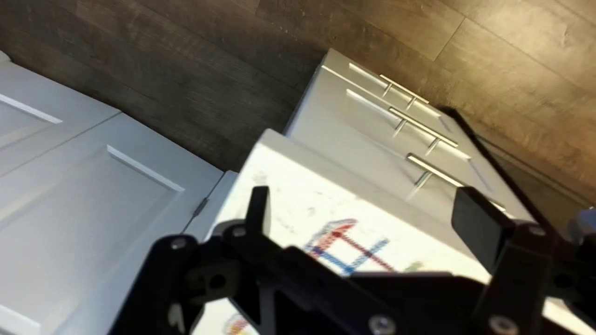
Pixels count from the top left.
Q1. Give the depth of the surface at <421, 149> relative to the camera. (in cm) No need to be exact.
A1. Approximately 63 cm

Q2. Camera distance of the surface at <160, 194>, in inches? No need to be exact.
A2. Approximately 43 in

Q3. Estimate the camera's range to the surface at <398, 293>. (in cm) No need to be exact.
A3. Approximately 9 cm

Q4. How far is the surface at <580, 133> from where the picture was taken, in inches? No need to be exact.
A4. Approximately 46 in

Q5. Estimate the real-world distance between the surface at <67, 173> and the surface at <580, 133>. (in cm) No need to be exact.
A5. Approximately 164 cm

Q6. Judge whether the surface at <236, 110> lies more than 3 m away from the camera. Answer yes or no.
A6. No

